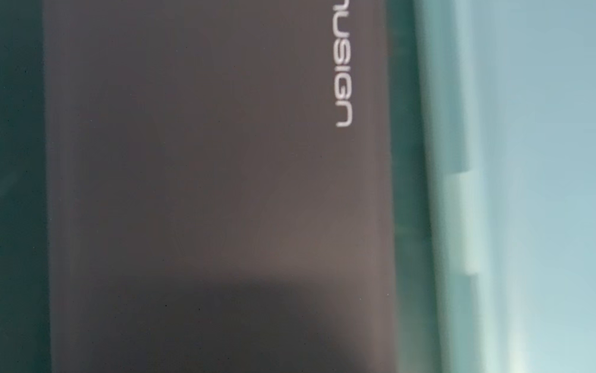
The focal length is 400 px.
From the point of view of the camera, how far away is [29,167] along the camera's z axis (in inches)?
3.29

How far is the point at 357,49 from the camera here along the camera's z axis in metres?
0.09

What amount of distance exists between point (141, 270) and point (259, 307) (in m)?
0.02

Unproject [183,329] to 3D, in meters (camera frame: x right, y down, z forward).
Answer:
(-0.022, 0.025, 0.073)

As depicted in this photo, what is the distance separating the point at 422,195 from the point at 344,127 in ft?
0.14

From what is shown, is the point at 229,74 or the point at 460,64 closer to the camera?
the point at 229,74

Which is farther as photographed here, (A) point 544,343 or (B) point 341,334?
(A) point 544,343

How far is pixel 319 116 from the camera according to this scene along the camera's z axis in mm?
84

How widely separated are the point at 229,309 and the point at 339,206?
0.03 m

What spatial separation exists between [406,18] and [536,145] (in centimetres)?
4.6

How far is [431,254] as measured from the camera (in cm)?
11.9

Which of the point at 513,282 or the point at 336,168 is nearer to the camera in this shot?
the point at 336,168

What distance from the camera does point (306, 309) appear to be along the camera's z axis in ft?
0.26

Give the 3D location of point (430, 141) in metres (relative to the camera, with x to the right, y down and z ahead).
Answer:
(0.036, -0.012, 0.118)

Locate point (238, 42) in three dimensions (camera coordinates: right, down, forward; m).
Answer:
(-0.013, -0.028, 0.080)

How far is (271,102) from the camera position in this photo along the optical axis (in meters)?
0.08

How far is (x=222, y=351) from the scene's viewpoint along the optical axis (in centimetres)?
7.5

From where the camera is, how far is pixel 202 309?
7.4 centimetres

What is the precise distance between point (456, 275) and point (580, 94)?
5.6 cm

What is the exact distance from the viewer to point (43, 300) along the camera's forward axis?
3.33 inches

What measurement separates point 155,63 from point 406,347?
0.310 ft
